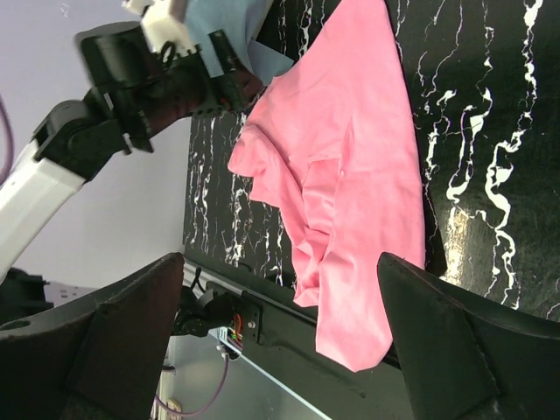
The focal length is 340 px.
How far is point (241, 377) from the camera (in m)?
0.672
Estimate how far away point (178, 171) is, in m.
0.910
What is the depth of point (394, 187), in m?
0.412
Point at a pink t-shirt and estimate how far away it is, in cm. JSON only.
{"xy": [350, 157], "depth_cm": 47.7}
